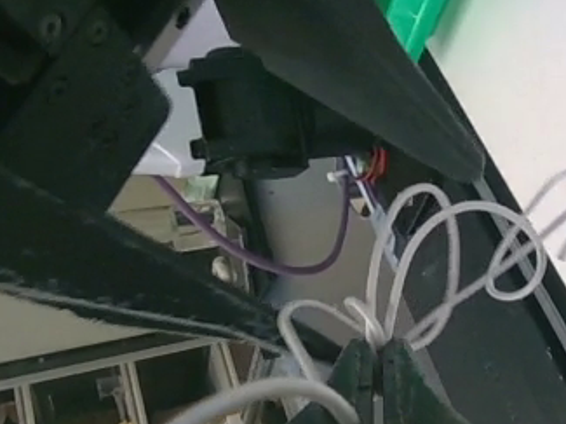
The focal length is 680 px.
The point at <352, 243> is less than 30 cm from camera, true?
nope
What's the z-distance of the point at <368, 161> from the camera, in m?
~0.535 m
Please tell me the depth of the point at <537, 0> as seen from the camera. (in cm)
~35.0 cm
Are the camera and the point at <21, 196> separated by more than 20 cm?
nope
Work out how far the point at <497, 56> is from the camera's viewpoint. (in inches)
~15.3 in
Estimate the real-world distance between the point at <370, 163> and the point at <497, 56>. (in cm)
~16.3 cm
